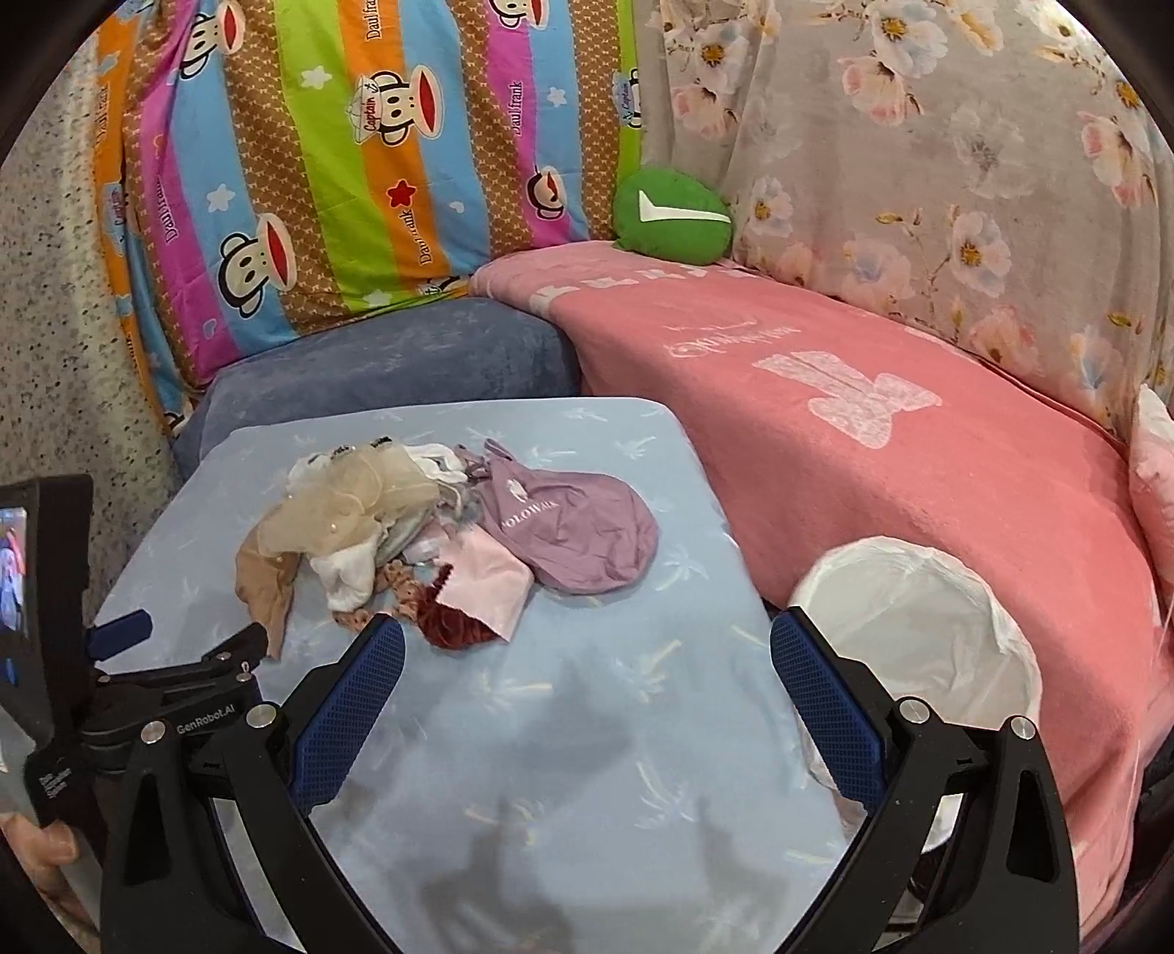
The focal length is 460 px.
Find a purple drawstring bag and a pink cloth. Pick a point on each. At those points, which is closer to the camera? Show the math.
Purple drawstring bag: at (585, 531), depth ≈ 34.4 cm
Pink cloth: at (833, 425), depth ≈ 44.6 cm
Depths: 34.4 < 44.6
Closer to the camera: purple drawstring bag
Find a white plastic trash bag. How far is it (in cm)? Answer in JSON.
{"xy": [902, 607], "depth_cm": 35.5}
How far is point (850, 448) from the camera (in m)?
0.419
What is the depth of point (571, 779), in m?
0.220
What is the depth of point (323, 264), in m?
0.781
